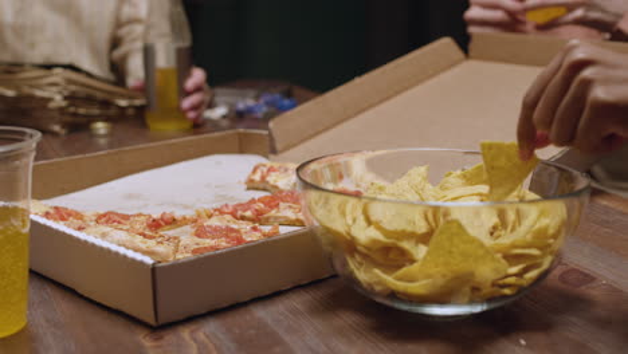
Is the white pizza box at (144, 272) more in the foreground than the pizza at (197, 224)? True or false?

True.

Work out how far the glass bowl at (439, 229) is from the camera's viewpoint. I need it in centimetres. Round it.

~83cm.

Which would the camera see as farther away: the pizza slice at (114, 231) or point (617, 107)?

The pizza slice at (114, 231).

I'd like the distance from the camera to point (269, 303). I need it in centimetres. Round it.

~96cm.

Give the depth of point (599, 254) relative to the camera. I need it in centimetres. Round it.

~106cm.

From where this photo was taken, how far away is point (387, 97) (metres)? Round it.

~1.52m.

